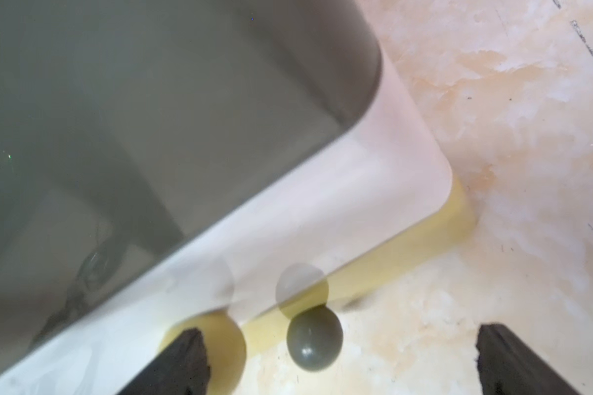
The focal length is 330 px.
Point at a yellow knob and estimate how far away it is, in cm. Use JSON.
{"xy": [225, 353], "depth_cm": 10.7}
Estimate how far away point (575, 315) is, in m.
0.153
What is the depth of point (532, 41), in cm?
20.0
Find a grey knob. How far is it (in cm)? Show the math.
Pixel: (314, 346)
Opposite edges: (289, 352), (341, 326)
Apparent span = sqrt((341 - 289)**2 + (352 - 326)**2) = 58 px
True span ~ 2.8 cm
Depth = focal length * true span / apparent span = 330 * 2.8 / 58 = 15.9 cm
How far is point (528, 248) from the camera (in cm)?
16.9
